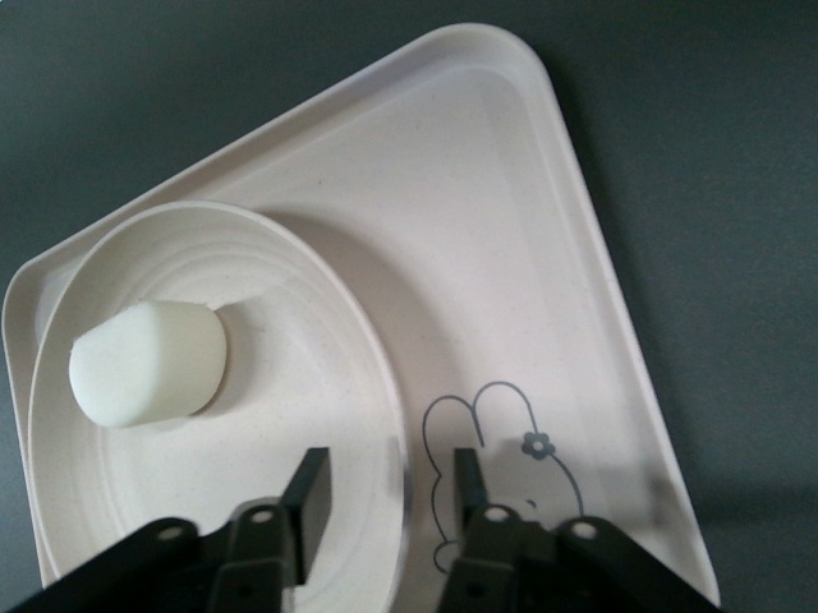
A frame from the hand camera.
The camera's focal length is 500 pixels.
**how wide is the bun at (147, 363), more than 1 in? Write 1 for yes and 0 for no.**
1

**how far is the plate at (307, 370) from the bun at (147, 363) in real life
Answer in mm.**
About 58 mm, straight-line.

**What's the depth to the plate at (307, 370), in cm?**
Around 19.8 cm.

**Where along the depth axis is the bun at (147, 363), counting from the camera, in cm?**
It's 18.0 cm away.

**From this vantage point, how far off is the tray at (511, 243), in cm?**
I'd estimate 16.8 cm.

